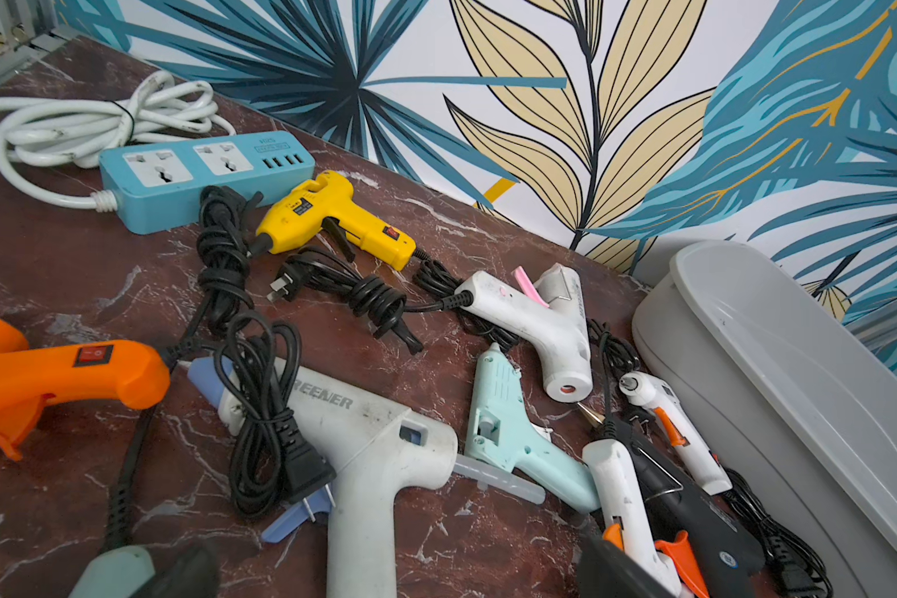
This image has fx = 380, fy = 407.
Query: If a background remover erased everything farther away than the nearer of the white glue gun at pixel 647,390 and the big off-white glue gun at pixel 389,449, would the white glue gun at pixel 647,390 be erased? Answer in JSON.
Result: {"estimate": "yes"}
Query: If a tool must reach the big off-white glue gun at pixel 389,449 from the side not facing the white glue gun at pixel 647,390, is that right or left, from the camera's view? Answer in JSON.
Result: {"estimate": "left"}
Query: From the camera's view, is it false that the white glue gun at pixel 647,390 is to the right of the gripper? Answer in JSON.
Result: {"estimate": "no"}
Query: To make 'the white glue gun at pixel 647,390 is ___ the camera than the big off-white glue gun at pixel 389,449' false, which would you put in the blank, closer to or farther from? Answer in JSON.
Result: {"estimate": "closer to"}
